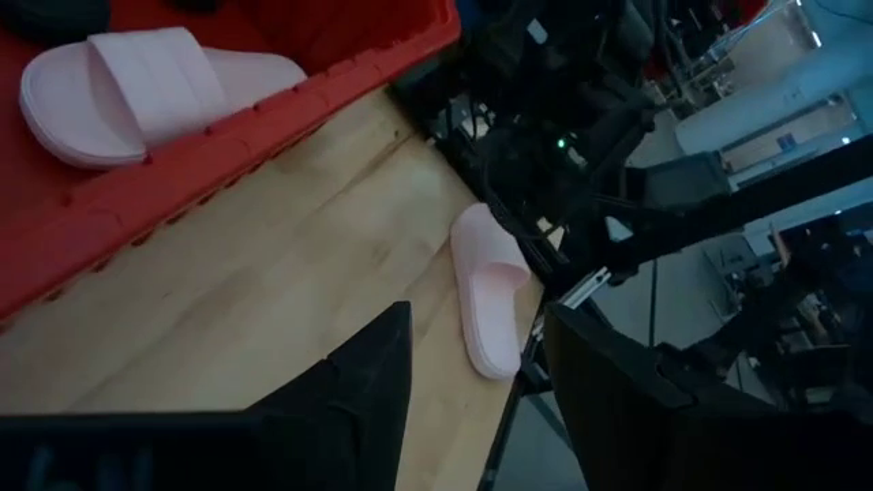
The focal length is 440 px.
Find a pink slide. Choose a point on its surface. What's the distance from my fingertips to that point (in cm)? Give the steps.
Where the fingertips would meet: pixel (480, 326), depth ≈ 11.0 cm
Pink slide: pixel (126, 89), depth ≈ 31.8 cm
Ahead = object depth − fingertip depth = 31.8 − 11.0 = 20.8 cm
Right of the fingertips ≈ -23.8 cm
Down from the fingertips ≈ -13.6 cm
Distance = √(ahead² + right² + down²) = √(20.8² + (-23.8)² + (-13.6)²) = 34.4 cm
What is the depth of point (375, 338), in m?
0.082
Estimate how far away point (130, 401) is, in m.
0.299
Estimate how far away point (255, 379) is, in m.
0.364
